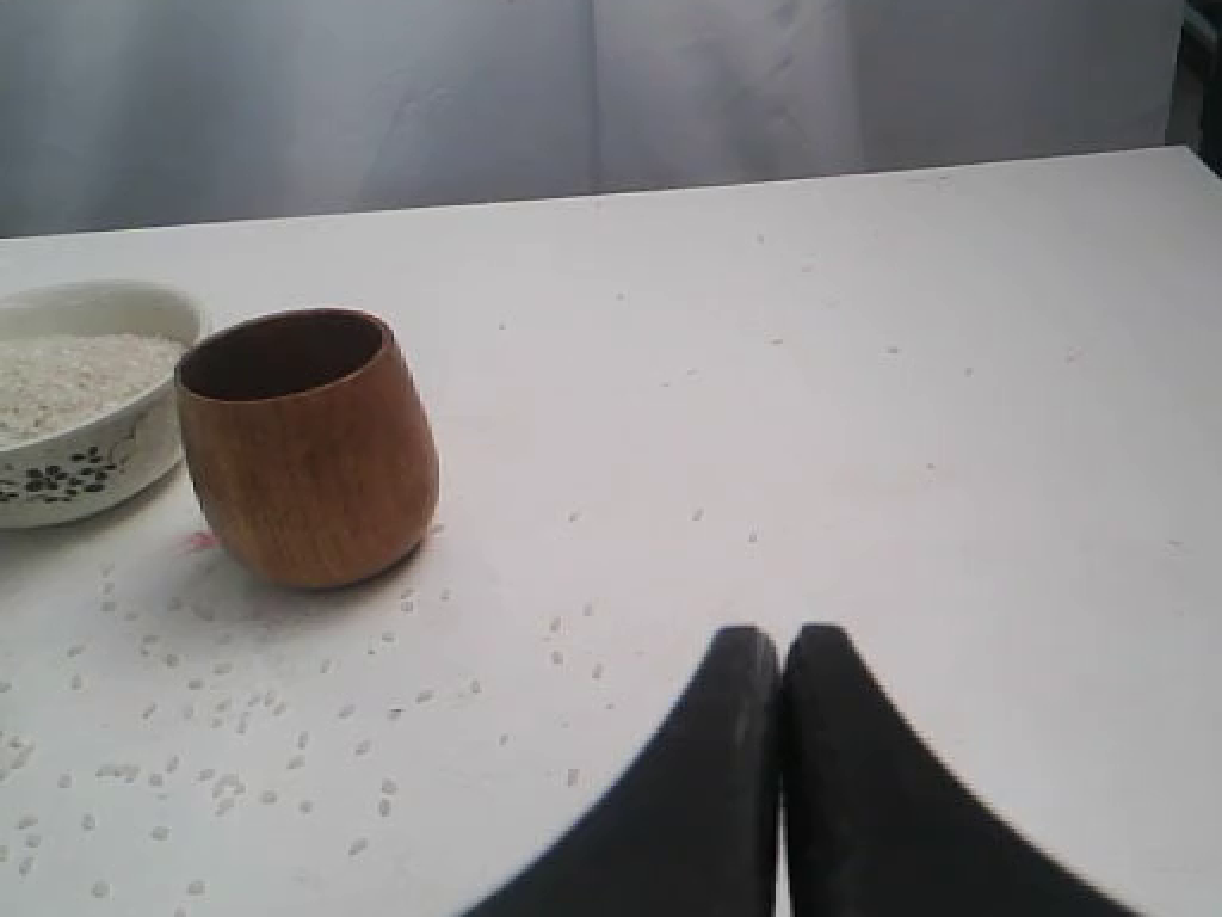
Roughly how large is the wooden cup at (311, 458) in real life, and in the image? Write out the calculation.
Actual size ≈ 9.4 cm
Edges: (271, 316), (348, 585)
Apparent size = √((348 − 271)² + (585 − 316)²) = 280 px
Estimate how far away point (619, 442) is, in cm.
46.8
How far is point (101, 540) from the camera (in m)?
0.431
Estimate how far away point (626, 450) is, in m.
0.465
